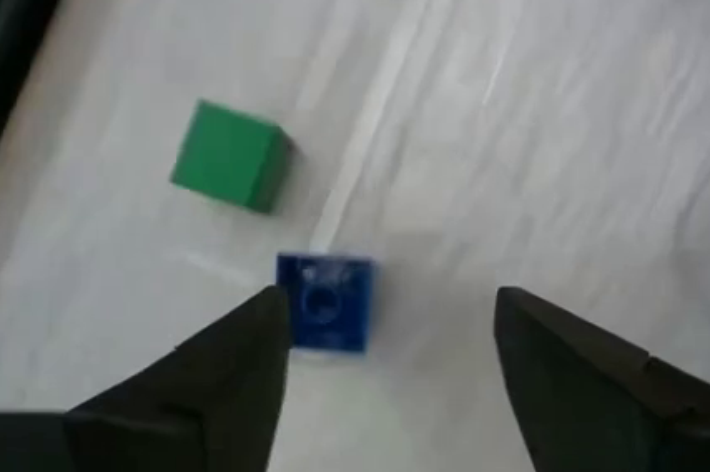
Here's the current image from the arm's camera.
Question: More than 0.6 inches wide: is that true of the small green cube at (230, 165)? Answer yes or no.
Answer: Yes.

